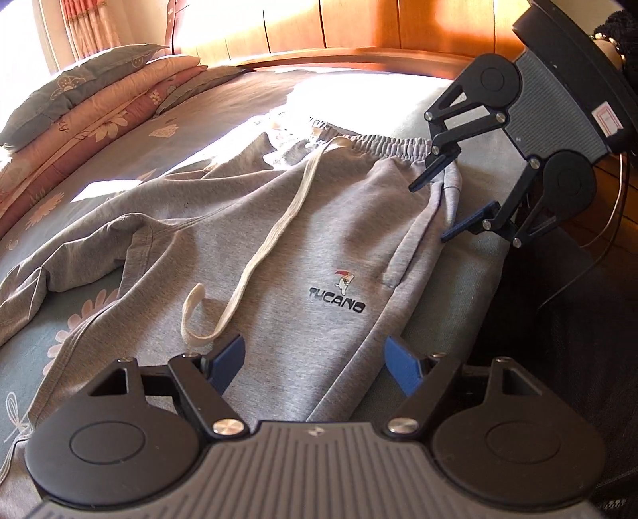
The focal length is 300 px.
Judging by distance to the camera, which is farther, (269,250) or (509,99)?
(269,250)

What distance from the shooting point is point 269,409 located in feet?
0.566

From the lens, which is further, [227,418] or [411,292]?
[411,292]

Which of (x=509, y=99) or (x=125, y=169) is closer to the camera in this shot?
(x=509, y=99)

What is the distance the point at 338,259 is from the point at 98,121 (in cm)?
101.2

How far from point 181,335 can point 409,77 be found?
74.8cm

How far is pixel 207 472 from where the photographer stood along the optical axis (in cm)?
4.5

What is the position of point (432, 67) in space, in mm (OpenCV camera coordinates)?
(299, -517, 592)

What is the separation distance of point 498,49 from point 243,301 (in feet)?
2.520

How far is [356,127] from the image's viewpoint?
43.1cm

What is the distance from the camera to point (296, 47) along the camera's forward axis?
31.88 inches

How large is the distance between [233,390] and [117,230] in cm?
21.9

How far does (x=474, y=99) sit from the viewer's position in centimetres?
16.1

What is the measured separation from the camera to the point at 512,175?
11.92 inches

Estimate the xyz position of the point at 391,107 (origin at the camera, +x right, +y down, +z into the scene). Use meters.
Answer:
(0.139, -0.297, 0.475)

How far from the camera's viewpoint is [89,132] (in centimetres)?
69.2

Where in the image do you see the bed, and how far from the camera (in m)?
(239,104), 0.649 m

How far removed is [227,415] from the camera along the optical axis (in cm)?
6.5
